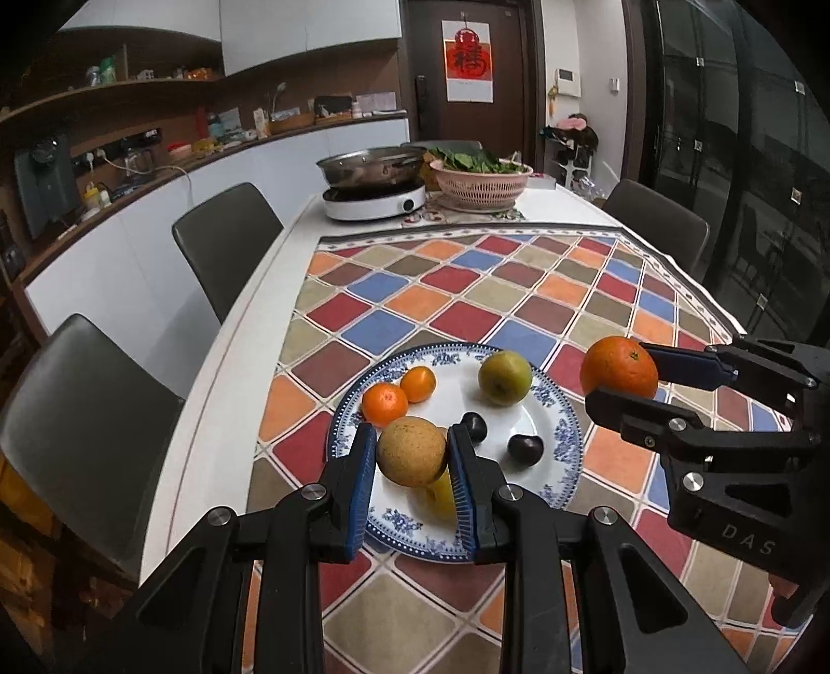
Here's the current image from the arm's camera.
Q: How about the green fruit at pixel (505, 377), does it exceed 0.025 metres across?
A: Yes
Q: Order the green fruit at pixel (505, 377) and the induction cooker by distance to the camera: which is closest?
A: The nearer one is the green fruit.
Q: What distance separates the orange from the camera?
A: It's 0.112 metres away.
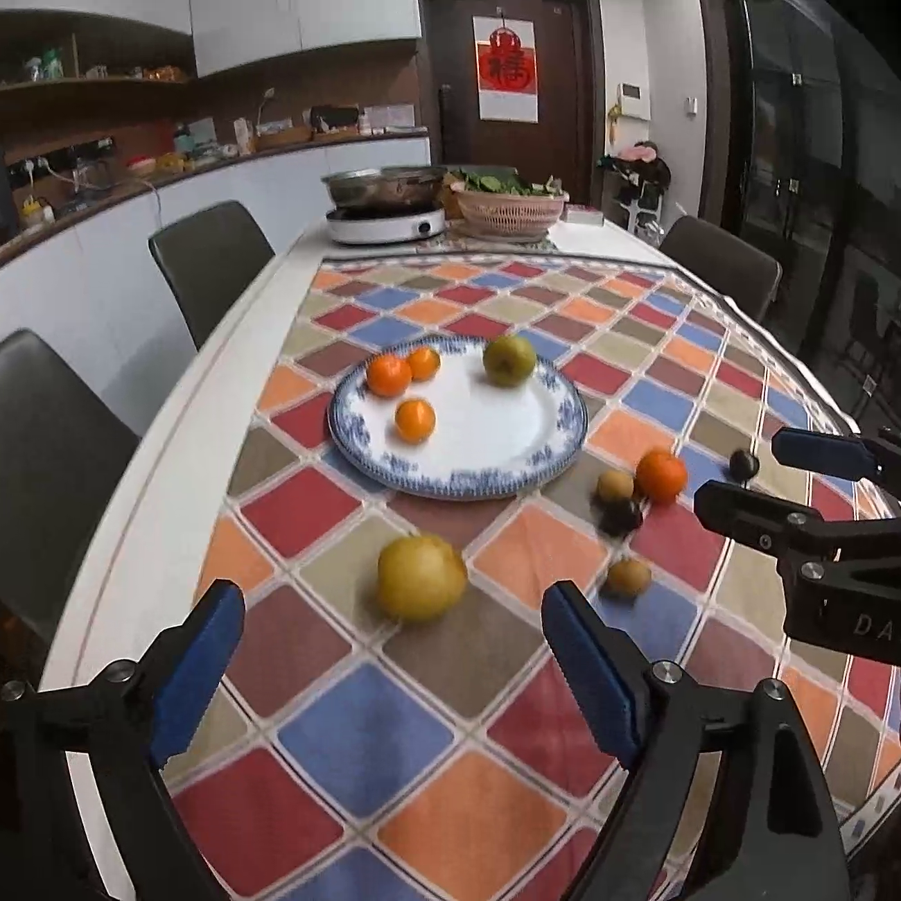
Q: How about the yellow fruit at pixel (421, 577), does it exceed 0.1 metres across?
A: No
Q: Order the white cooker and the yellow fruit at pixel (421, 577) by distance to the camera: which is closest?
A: The nearer one is the yellow fruit.
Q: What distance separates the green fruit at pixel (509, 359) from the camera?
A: It's 0.352 metres away.
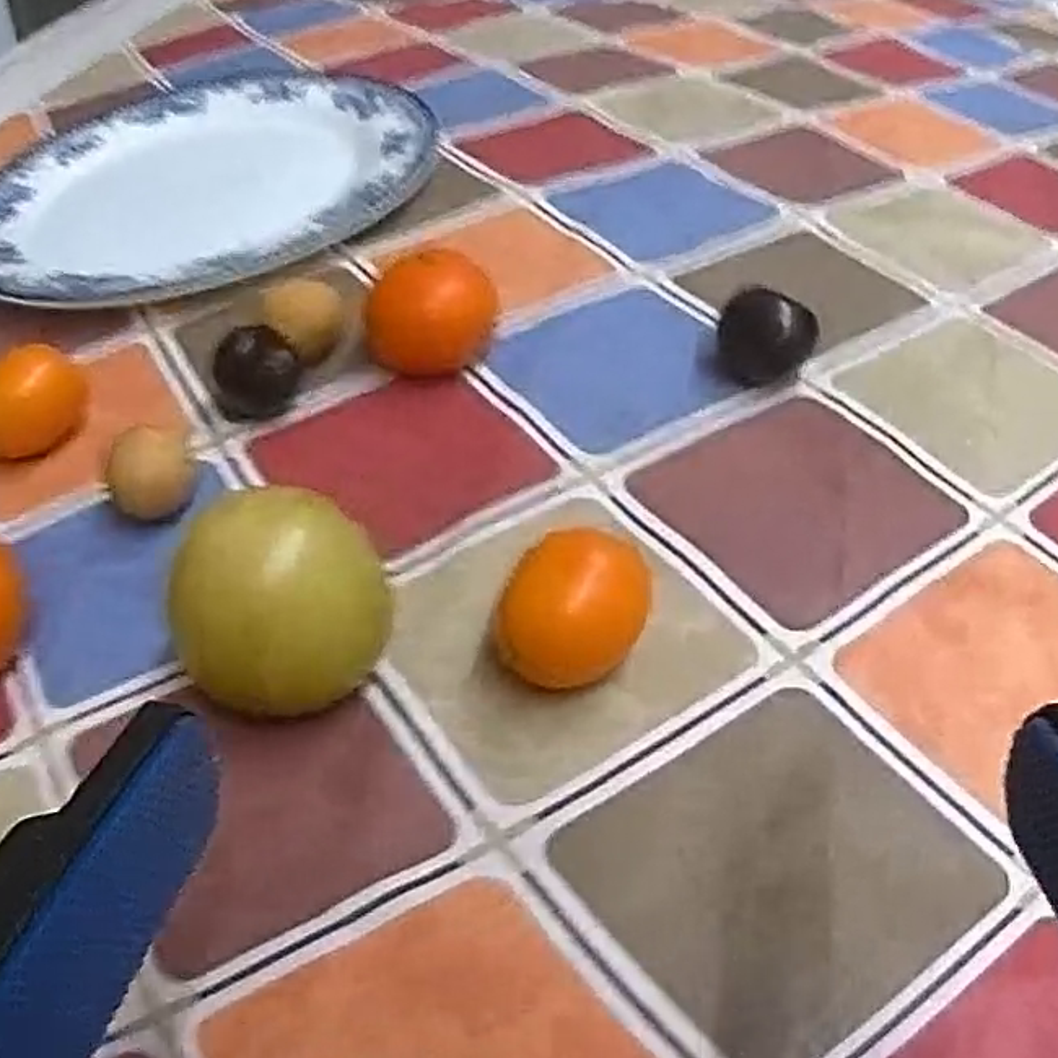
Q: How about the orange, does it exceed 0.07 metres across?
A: No
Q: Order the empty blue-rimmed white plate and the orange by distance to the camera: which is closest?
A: The nearer one is the orange.
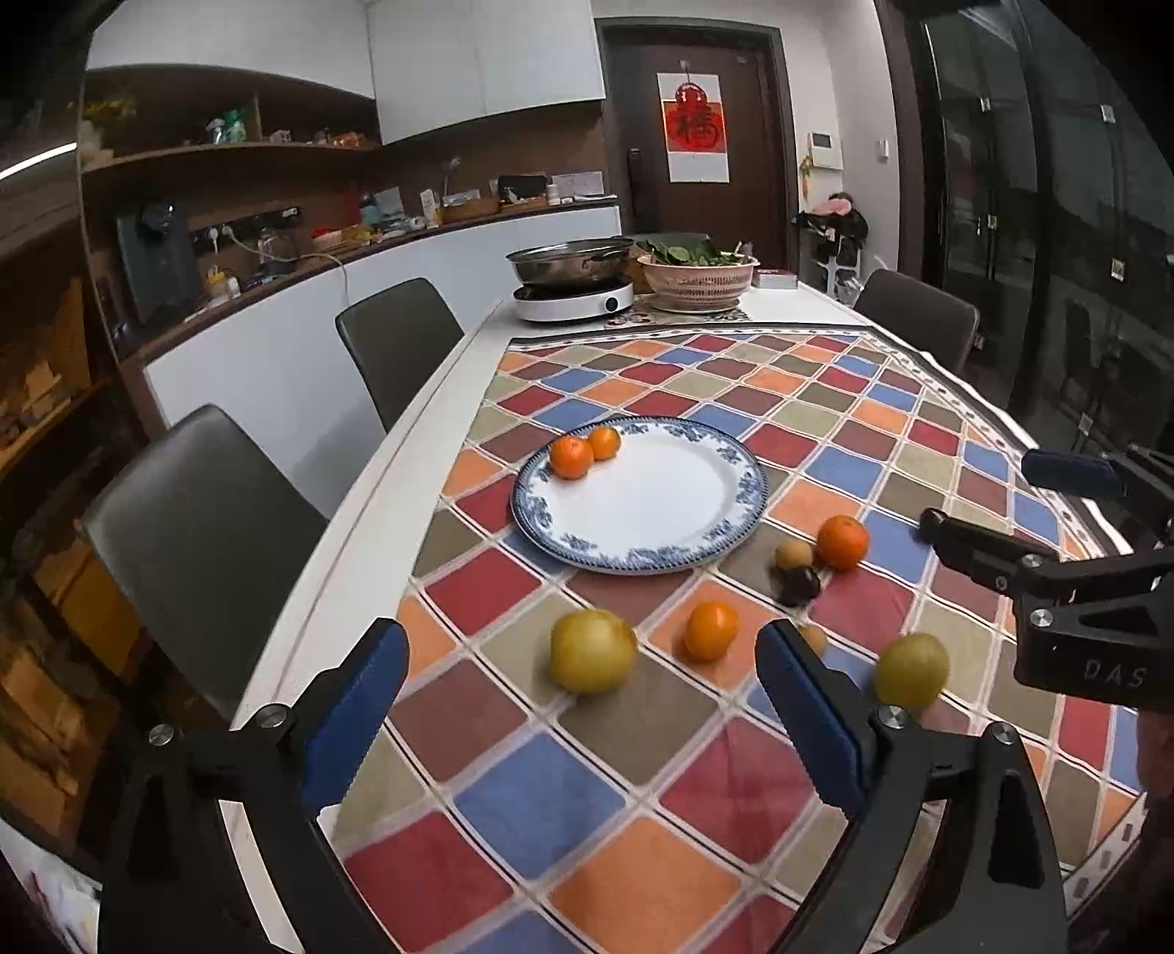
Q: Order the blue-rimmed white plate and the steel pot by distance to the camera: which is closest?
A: The nearer one is the blue-rimmed white plate.
